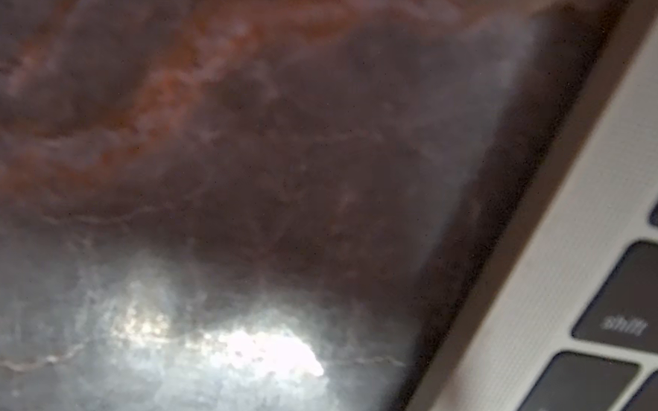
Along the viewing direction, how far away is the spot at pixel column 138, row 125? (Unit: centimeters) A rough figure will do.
~6 centimeters
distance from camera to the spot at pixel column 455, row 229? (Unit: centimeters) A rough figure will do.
~8 centimeters
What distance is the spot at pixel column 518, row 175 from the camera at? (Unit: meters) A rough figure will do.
~0.08 meters
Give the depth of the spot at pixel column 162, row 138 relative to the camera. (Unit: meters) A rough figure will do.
~0.06 meters
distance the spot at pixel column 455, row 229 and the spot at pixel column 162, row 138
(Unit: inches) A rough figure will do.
~2 inches
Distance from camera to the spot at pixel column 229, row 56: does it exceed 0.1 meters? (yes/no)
no
